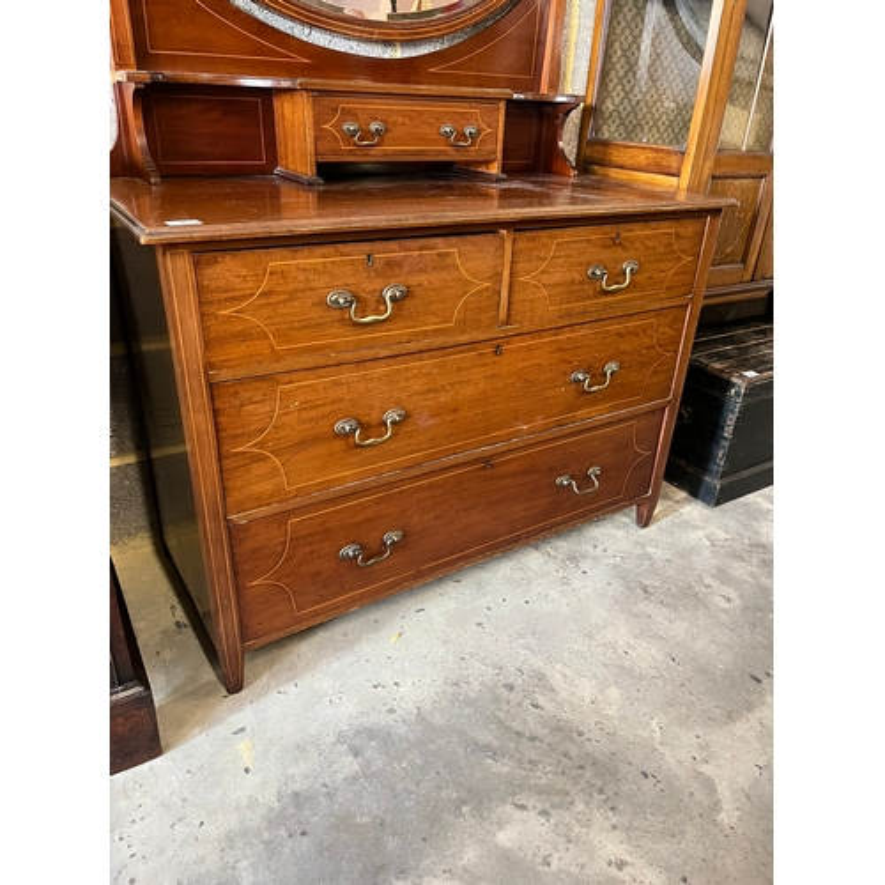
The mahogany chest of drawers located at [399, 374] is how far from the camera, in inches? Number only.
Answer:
61.8
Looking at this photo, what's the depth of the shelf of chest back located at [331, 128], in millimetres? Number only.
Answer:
1670
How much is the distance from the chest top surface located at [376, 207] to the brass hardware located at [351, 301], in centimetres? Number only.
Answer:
15.9
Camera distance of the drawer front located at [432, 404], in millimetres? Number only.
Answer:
1638
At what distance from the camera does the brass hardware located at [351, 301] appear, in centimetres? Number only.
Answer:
145.5
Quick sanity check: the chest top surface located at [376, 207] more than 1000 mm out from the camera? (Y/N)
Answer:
Y
